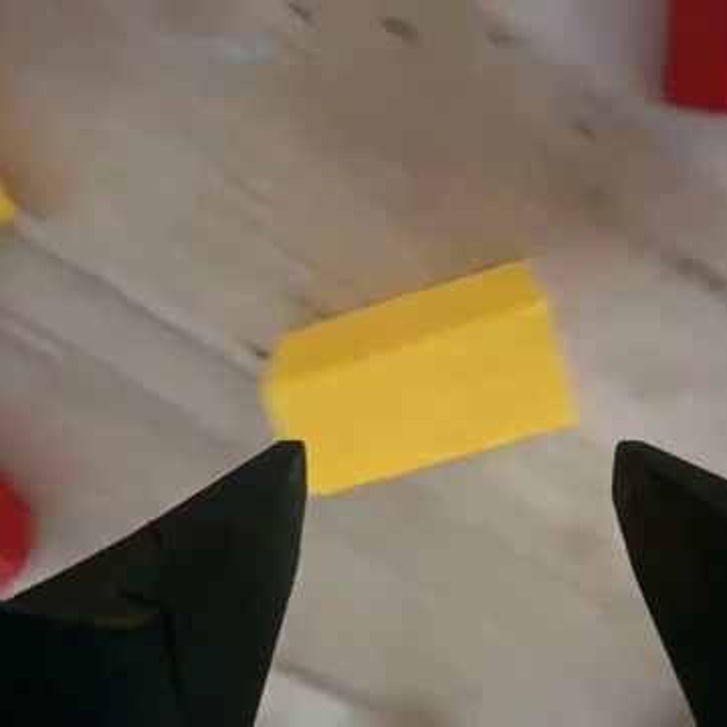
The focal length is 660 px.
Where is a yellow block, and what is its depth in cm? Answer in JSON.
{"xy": [421, 380], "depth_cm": 14.2}
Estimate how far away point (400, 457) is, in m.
0.149
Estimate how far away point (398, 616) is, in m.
0.207
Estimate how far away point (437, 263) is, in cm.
15.6
